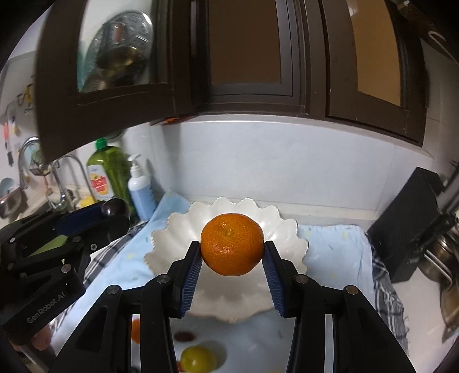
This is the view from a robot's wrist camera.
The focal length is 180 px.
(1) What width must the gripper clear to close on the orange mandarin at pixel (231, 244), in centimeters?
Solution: 4.1 centimeters, roughly.
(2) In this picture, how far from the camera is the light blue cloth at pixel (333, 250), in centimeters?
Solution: About 32.5 centimeters from the camera.
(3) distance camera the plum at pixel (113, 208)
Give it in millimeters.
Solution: That's 119 millimeters.
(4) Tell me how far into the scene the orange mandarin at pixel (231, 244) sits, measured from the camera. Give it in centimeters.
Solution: It's roughly 10.3 centimeters from the lens.
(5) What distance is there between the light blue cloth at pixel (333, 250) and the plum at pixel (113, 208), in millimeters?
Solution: approx 389 millimeters
